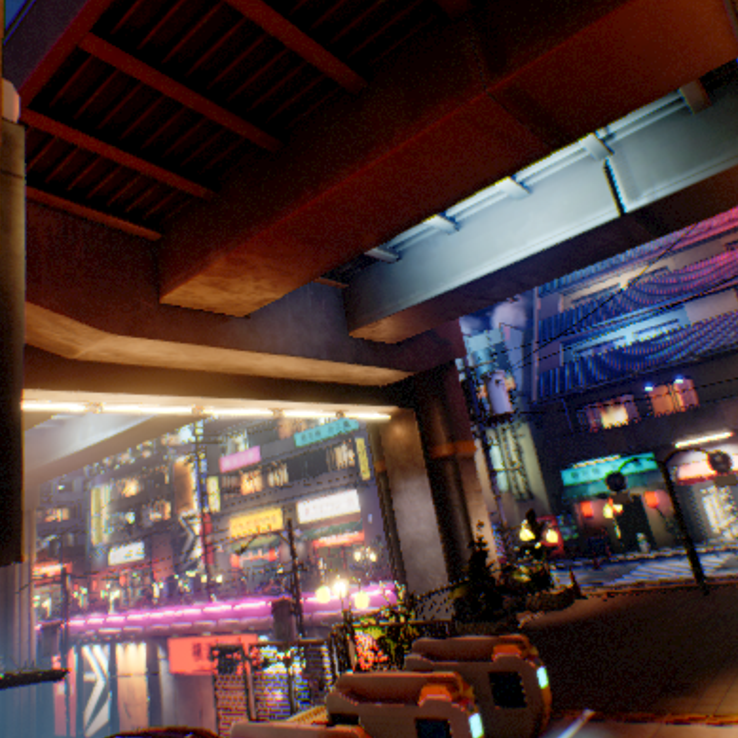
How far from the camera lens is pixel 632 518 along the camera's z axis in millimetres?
31729

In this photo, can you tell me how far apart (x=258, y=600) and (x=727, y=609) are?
1965cm

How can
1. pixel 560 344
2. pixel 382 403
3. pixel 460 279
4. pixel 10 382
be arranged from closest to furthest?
1. pixel 10 382
2. pixel 460 279
3. pixel 382 403
4. pixel 560 344

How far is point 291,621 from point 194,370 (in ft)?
42.9

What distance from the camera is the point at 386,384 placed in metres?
18.3

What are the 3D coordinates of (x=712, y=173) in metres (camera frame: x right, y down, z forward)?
(6.03, -3.47, 10.47)

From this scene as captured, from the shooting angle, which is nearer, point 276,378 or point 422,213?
point 422,213

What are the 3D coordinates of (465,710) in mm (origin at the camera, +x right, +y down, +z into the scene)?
(1052, 3688, 6986)

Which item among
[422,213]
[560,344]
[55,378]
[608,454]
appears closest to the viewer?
[422,213]

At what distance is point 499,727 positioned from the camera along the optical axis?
8555 mm

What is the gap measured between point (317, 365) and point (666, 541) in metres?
20.8

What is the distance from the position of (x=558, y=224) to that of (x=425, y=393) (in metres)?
8.53

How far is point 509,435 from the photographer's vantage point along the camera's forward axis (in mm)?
34053

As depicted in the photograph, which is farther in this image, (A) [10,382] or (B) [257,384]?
(B) [257,384]

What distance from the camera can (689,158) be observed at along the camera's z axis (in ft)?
35.1

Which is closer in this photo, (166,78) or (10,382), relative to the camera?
(10,382)

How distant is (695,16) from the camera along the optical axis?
651cm

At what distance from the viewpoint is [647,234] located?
12.6 m

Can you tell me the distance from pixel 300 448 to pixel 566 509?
1731cm

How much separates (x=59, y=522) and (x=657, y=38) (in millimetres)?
78412

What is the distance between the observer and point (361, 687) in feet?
26.7

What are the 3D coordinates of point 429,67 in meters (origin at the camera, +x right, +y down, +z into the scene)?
(0.81, -4.03, 7.77)

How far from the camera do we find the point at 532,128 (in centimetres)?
807
